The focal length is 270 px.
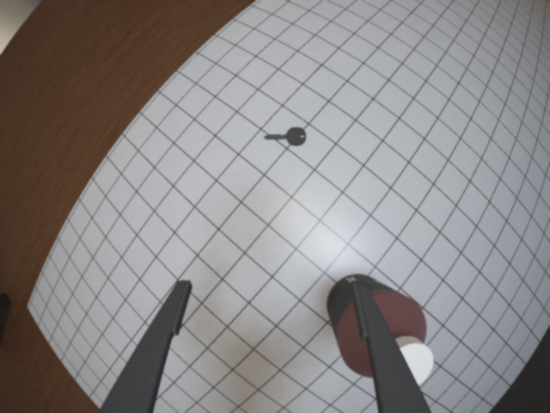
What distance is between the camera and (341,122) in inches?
12.15

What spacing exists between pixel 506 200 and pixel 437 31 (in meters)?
0.286

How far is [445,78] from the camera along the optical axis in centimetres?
30.1

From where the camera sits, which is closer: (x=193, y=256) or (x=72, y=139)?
(x=193, y=256)

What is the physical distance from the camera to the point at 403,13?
32.2 cm

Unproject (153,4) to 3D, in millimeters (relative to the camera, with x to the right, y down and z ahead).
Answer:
(-890, -1475, 1414)

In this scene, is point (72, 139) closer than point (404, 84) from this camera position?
No

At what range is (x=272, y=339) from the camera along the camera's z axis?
11.22 inches

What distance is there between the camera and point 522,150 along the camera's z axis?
273mm

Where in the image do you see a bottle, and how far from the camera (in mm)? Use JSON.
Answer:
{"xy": [396, 317], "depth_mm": 148}

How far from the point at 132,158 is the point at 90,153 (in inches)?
51.98

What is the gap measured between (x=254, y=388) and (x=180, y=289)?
23.8cm

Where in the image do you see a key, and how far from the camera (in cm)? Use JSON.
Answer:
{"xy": [290, 136], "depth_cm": 31.0}

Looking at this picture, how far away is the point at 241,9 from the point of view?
4.267 ft

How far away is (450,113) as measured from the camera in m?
0.294

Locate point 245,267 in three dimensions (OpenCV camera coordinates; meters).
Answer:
(-0.034, 0.070, 0.299)

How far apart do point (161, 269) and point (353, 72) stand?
0.360 m

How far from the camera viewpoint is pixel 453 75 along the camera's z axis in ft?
0.984

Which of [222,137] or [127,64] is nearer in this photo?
[222,137]
